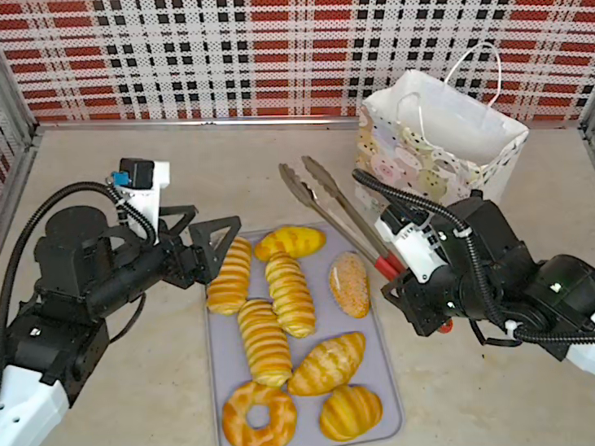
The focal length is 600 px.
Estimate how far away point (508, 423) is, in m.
0.857
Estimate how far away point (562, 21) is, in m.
1.093
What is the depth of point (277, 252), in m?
1.000
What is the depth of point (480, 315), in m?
0.603
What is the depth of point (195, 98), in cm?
125.0
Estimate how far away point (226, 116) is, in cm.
128.1
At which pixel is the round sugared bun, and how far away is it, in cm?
(350, 277), 95.0 cm
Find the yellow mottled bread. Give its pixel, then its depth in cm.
(295, 240), 101.3 cm
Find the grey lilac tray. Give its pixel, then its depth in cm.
(305, 363), 87.5 cm
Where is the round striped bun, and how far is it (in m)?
(349, 412), 0.821 m
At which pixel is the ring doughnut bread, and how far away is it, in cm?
(239, 430), 82.4 cm
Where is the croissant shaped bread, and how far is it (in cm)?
(330, 366), 86.3 cm
